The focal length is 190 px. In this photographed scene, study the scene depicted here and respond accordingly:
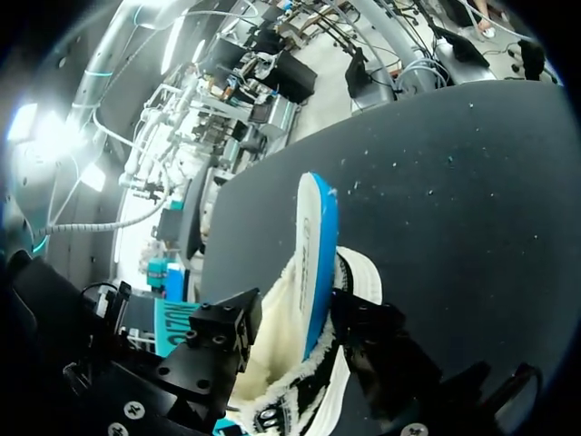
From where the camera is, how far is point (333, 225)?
8.8 centimetres

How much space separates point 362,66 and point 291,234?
3.340ft

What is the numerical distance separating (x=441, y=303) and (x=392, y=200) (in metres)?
0.094

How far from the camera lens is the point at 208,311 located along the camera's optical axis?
0.077 meters

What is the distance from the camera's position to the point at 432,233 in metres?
0.115

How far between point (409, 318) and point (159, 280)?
1.963m

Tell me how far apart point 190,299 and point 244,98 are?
2450 millimetres

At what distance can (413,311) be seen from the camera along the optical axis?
0.111 metres

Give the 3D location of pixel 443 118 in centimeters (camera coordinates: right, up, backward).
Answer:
(13.1, 9.4, -11.4)

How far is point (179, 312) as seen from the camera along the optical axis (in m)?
0.411

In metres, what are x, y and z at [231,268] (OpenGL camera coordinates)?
(-0.133, -0.092, -0.374)

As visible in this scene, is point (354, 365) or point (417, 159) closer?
point (354, 365)

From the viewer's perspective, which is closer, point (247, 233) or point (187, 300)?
point (247, 233)

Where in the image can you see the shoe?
(309, 255)

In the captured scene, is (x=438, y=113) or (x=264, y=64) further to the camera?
(x=264, y=64)

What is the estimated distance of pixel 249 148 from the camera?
84.68 inches

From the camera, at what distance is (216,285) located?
43.5cm

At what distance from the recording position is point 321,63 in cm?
179.6
